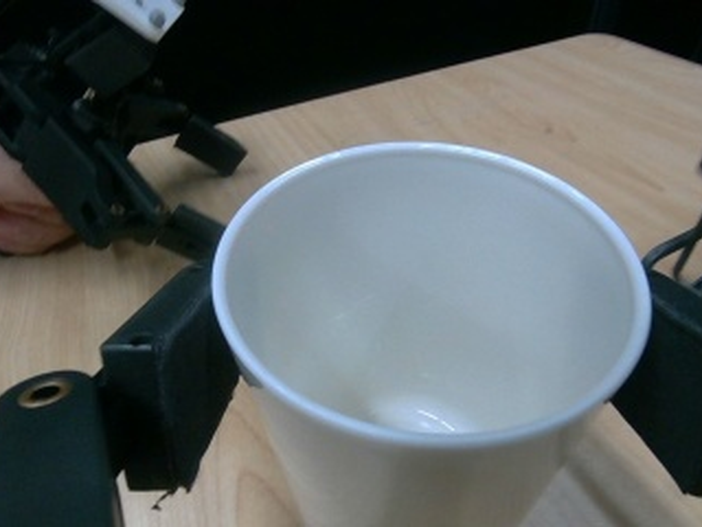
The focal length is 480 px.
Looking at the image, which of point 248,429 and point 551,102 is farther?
point 551,102

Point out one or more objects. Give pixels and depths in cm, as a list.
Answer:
- white paper cup [428,330]: 13.5 cm

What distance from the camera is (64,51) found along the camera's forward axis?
205 mm

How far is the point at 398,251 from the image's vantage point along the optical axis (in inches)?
4.73

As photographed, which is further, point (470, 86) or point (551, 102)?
point (470, 86)

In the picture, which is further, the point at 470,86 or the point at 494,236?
the point at 470,86

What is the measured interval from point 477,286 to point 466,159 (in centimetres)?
3.4

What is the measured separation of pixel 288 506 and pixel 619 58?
1.595ft

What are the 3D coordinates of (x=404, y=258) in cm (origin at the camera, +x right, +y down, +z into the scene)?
(1.4, -0.1, 12.2)

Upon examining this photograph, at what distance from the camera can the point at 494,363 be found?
0.123 metres

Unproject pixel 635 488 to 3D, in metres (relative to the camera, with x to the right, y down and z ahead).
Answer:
(0.097, 0.077, 0.159)

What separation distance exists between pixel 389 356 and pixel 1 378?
0.592 feet

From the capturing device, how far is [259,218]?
0.090 meters

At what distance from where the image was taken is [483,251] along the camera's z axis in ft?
0.366

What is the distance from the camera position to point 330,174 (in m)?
0.098

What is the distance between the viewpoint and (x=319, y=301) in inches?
4.55

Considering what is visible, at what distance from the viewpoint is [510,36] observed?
113.6cm

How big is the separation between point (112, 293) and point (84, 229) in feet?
0.175
